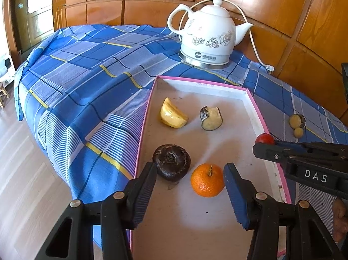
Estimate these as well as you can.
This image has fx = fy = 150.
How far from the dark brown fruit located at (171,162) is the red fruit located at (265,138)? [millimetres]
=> 117
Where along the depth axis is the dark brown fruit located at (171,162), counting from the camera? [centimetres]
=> 17.2
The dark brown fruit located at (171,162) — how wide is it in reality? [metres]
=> 0.044
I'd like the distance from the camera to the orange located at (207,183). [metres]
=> 0.151
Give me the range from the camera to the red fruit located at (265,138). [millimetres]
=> 176
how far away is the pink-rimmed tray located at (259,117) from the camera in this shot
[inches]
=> 9.8
